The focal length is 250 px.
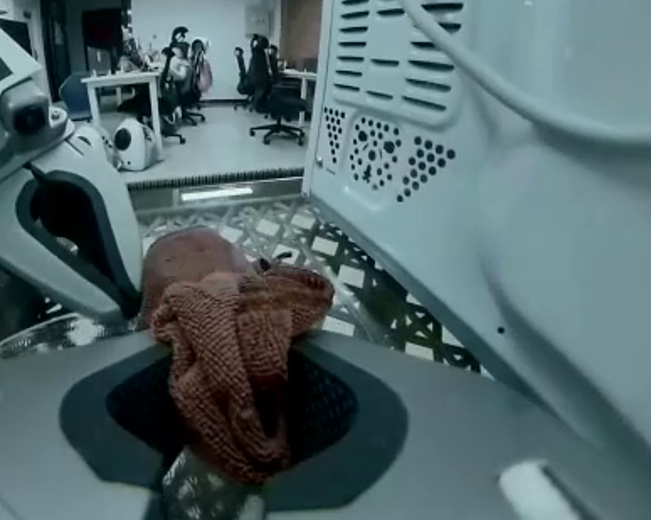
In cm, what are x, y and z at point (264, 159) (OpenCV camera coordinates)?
(-51.8, -90.4, 211.0)

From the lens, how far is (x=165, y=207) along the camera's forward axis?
0.23 m

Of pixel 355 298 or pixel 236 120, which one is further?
pixel 236 120

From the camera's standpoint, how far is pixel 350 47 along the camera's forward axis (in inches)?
5.46

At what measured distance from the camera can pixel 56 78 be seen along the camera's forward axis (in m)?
1.89

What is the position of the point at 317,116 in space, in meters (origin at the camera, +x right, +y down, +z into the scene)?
(-0.002, -0.117, 0.191)

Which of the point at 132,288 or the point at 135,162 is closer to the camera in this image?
the point at 132,288

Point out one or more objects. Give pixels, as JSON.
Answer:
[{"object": "glass", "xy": [185, 514]}]

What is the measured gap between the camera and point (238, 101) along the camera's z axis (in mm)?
3901

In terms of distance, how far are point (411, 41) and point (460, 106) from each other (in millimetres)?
46

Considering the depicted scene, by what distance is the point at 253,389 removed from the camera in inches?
3.37

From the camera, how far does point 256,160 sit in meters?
2.04

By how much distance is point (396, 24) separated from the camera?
10.9 centimetres

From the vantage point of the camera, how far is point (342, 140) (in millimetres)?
180

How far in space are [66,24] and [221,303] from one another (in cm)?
571.6

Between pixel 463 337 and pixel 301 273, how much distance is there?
0.11 metres

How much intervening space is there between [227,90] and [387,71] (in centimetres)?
501.8

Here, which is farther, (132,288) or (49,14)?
(49,14)
